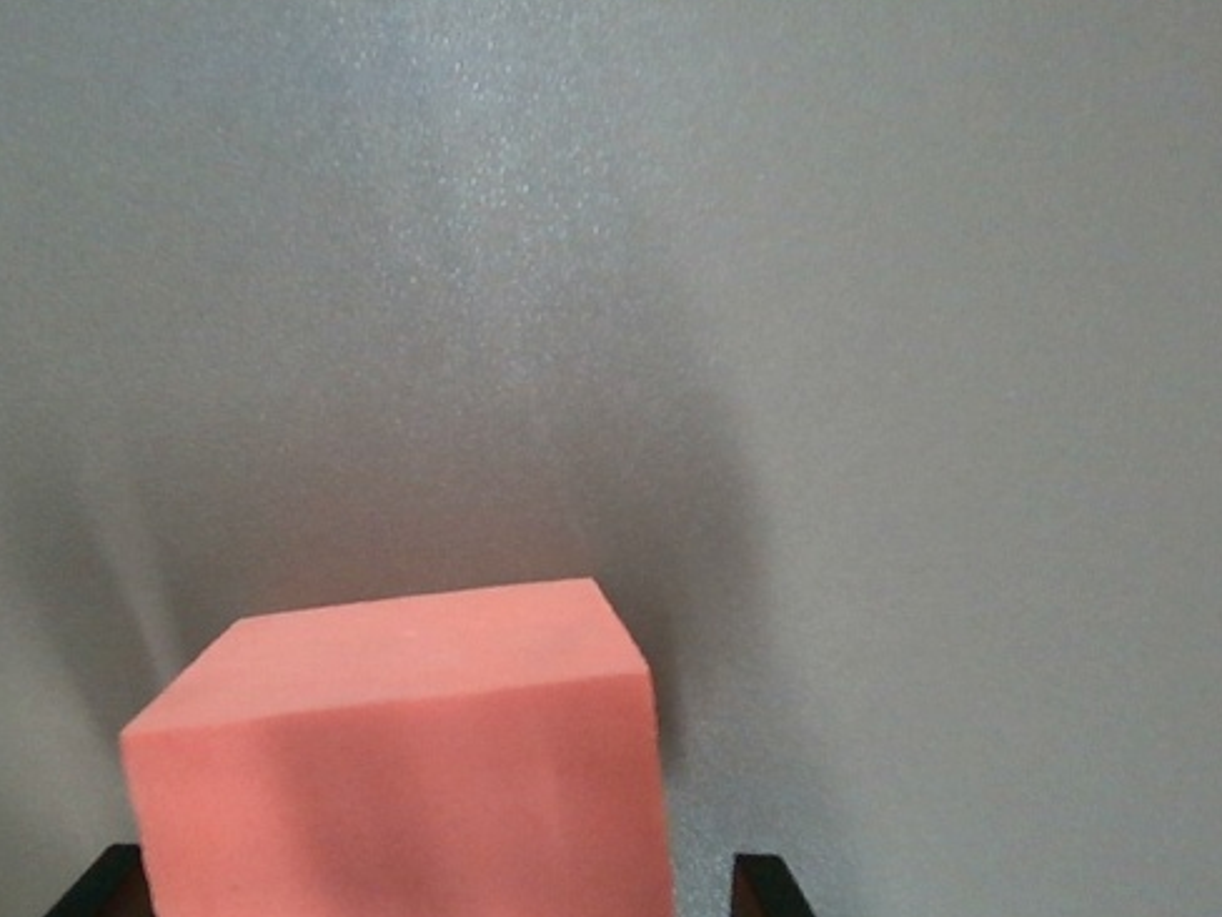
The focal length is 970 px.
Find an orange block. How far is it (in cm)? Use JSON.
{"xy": [396, 800], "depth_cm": 11.3}
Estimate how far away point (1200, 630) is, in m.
0.17
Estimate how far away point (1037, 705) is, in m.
0.17
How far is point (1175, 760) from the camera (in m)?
0.18
